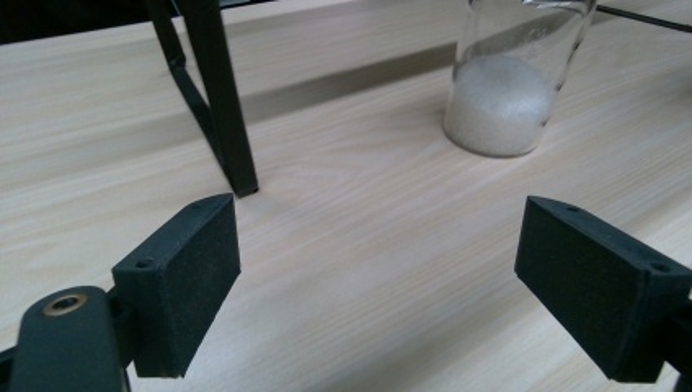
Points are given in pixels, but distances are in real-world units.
line length the spot at pixel (514, 116) to the spot at pixel (400, 31) ... 23.1 cm
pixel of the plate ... no plate visible
estimated depth of the white-grain jar ... 20.2 cm
true distance the spot at pixel (273, 82) to the spot at pixel (503, 144) ... 19.3 cm
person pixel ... not visible
